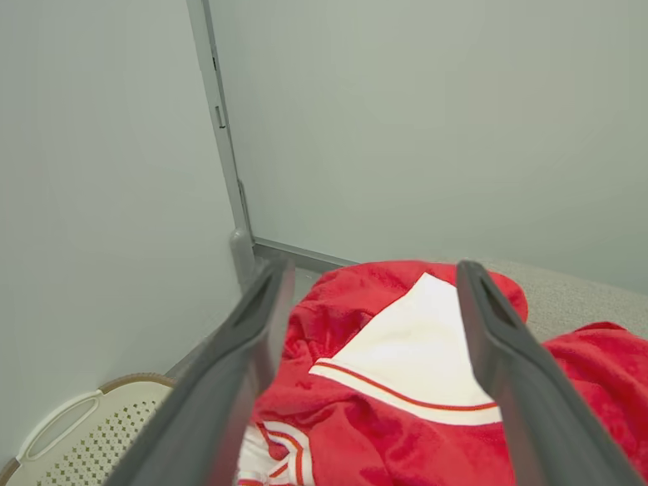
dist the white perforated basket at x=80, y=455 to the spot at x=201, y=151	0.465 metres.
depth at the garment at x=412, y=455	0.224 metres.
camera range to the spot at x=414, y=229	0.826 metres.
